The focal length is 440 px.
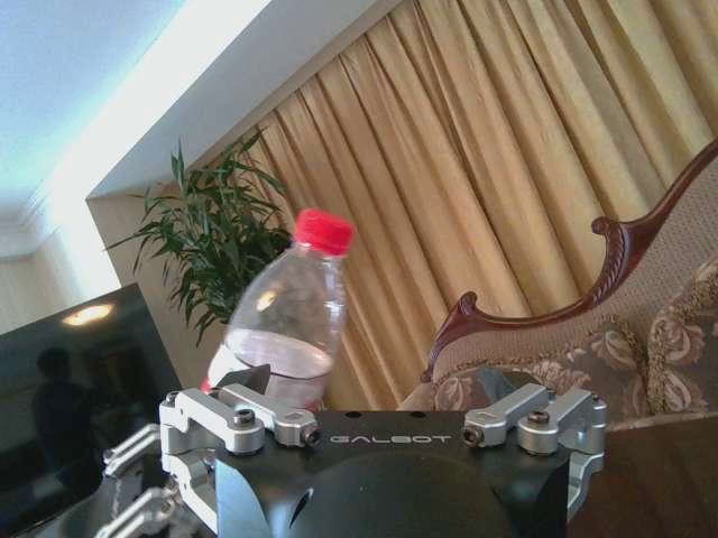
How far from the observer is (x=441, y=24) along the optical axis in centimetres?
216.8

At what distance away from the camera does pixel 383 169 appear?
2464 millimetres

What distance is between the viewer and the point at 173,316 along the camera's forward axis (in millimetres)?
2557

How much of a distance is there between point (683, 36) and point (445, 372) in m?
1.637

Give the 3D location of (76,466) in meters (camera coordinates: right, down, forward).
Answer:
(-1.321, 0.931, 2.067)

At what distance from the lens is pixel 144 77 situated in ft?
6.964

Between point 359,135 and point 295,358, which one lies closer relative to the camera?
point 295,358

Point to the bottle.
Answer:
[282, 325]

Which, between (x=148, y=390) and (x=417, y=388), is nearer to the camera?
(x=417, y=388)

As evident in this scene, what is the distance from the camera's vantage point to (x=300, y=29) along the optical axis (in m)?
2.000

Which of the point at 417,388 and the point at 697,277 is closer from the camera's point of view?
the point at 697,277

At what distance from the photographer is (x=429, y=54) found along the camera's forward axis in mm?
2222

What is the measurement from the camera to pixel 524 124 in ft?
6.762

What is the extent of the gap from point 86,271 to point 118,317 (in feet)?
1.799

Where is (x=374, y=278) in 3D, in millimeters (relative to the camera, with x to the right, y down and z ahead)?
(117, 41, 2618)

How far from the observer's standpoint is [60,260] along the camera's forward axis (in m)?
2.782

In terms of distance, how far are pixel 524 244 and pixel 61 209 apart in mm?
2697

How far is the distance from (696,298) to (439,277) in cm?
130.9
